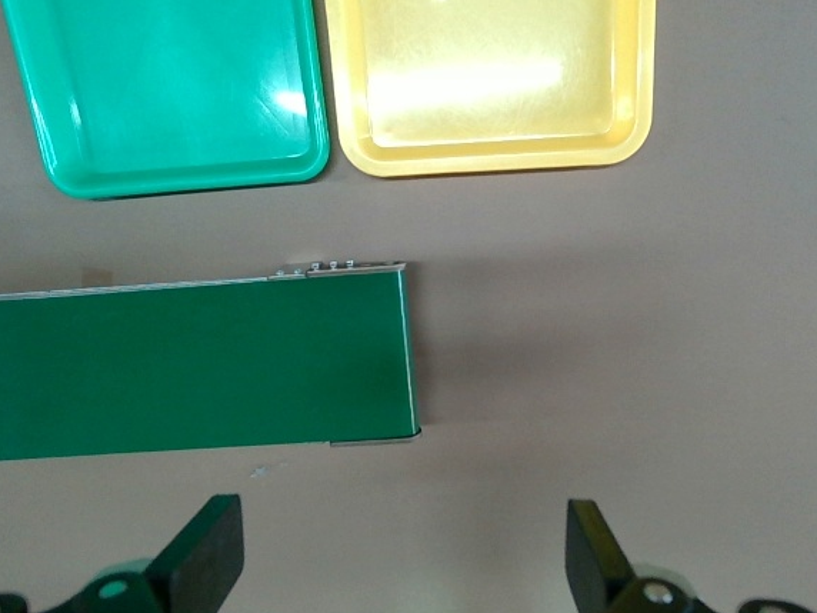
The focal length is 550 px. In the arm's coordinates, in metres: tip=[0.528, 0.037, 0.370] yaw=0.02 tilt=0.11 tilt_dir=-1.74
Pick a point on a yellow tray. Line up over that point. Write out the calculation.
Yellow tray: at (469, 66)
Going straight down, the gripper lands at: (439, 286)
Gap right in the picture ≈ 0.030 m
Gap up in the picture ≈ 0.194 m
Picture right, in the arm's axes = (cos(yaw), sin(yaw)) = (cos(0.02), sin(0.02)) = (1.000, 0.020)
Picture up, in the arm's axes = (-sin(yaw), cos(yaw)) = (-0.020, 1.000)
Move = gap right × picture right + gap up × picture up = 0.030 × (1.000, 0.020) + 0.194 × (-0.020, 1.000) = (0.026, 0.195) m
Goal = tip + move = (0.528, 0.037) + (0.026, 0.195) = (0.554, 0.232) m
Length of the move = √(0.026² + 0.195²) = 0.197 m
Lined up before moving (within 0.02 m)? 0.197 ≥ 0.02, so no
